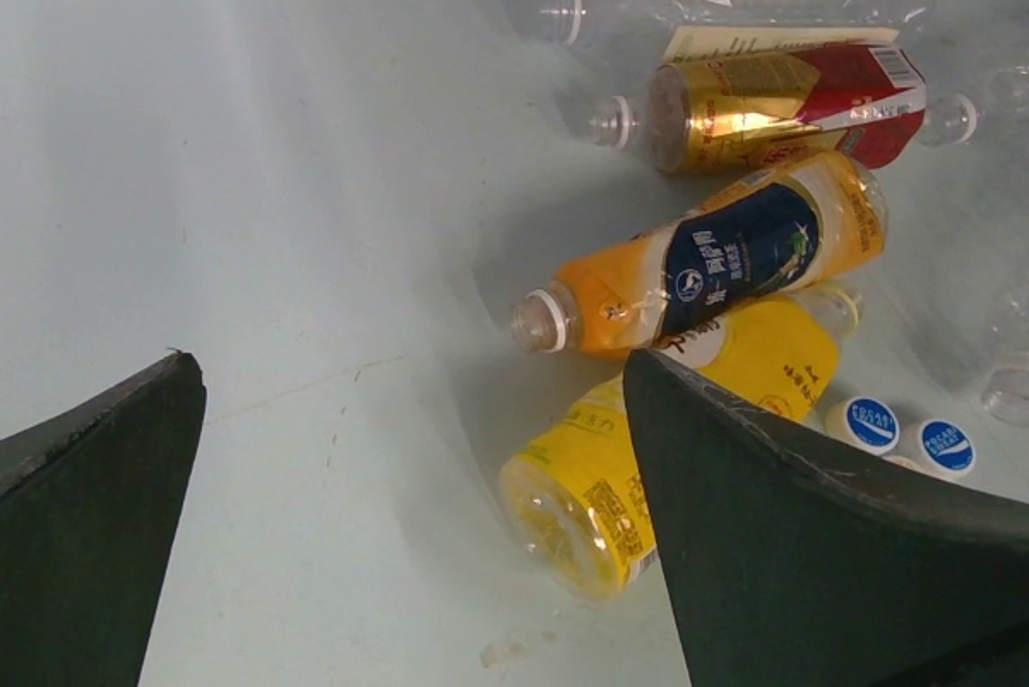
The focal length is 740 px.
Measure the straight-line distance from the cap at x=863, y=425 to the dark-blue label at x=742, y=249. 10.7 cm
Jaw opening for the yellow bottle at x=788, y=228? 5.1 cm
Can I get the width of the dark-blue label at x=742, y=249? 4.7 cm
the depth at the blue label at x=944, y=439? 36.0 cm
